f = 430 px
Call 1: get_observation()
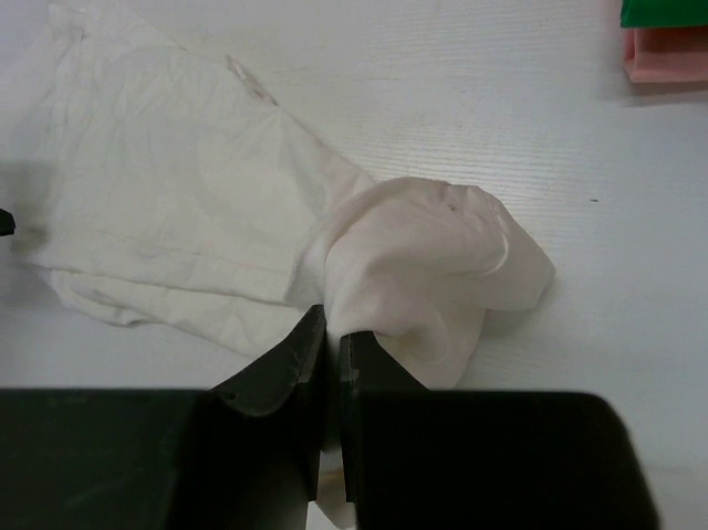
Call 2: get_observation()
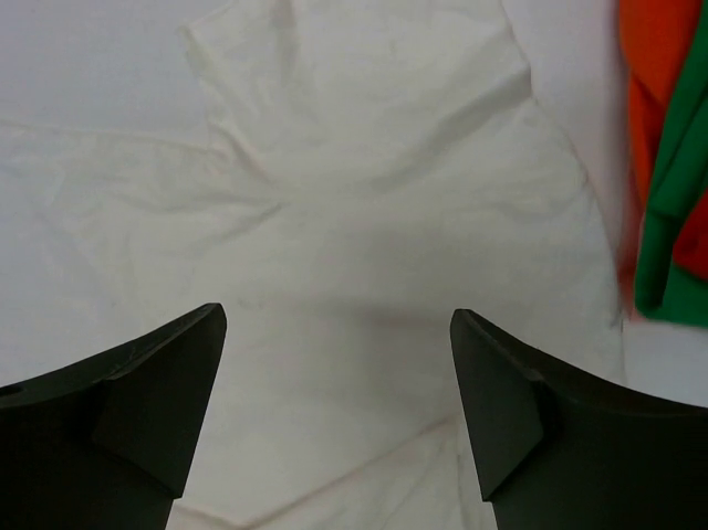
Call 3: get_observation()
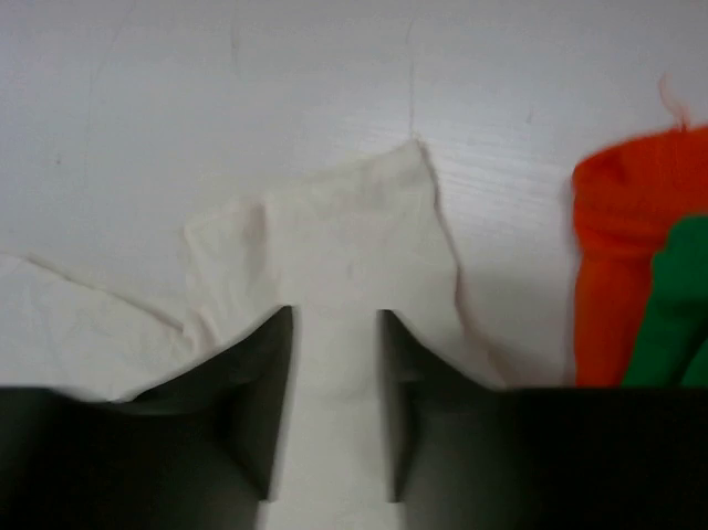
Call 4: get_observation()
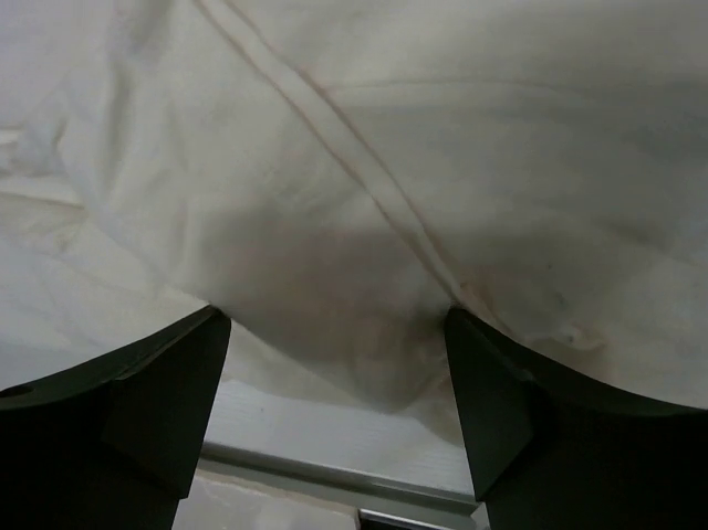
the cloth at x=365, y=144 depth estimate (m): 0.132
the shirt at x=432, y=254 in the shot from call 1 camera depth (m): 0.155
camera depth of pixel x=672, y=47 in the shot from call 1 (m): 0.251
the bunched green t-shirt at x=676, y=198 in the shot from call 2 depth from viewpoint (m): 0.193
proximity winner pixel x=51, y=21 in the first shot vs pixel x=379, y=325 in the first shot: pixel x=379, y=325 in the first shot
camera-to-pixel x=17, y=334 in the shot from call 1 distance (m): 0.448
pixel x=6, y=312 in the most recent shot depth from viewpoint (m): 0.246
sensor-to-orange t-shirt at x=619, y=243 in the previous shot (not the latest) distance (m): 0.180
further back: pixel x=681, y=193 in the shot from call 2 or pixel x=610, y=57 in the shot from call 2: pixel x=610, y=57 in the shot from call 2
